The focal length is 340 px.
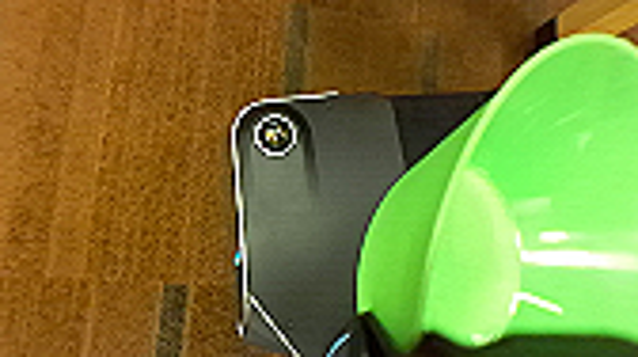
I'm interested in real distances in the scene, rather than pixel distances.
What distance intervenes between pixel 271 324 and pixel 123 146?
0.505 meters

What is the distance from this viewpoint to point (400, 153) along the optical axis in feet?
1.573

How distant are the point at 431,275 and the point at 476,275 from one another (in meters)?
0.093

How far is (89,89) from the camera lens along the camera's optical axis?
69.7cm

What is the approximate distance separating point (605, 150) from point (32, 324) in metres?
0.873

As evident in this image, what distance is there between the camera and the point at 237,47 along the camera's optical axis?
0.755 metres

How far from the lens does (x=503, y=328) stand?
0.176 m

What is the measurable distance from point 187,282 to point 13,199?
1.209ft

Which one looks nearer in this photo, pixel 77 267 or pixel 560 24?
pixel 77 267

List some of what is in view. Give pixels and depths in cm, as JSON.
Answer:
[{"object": "brown wooden floor", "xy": [115, 191], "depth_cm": 68.4}]

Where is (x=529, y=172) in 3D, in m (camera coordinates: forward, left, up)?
(0.176, -0.108, 0.003)

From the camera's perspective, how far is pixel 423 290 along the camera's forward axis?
99 millimetres

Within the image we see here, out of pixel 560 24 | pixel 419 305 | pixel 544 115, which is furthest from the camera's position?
pixel 560 24

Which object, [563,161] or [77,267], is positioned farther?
[77,267]

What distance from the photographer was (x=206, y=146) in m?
0.719

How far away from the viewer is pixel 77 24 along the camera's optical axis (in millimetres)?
710

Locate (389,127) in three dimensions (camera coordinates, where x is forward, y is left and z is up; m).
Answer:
(0.487, -0.099, 0.073)

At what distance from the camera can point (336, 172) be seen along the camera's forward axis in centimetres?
46.0
